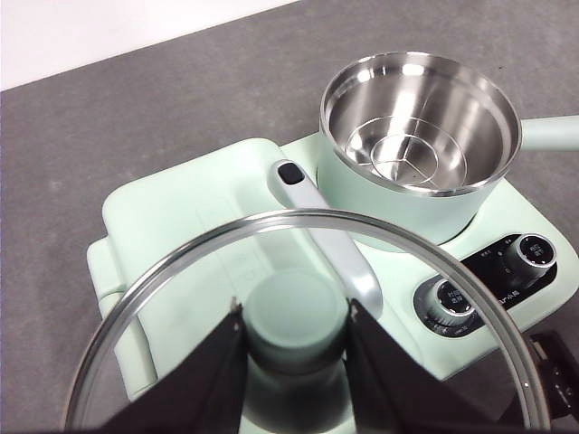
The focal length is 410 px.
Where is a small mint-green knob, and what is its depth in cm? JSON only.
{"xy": [296, 311], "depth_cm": 11.0}
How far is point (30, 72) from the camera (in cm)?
55.3
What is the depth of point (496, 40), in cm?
62.0
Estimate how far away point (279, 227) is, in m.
0.183
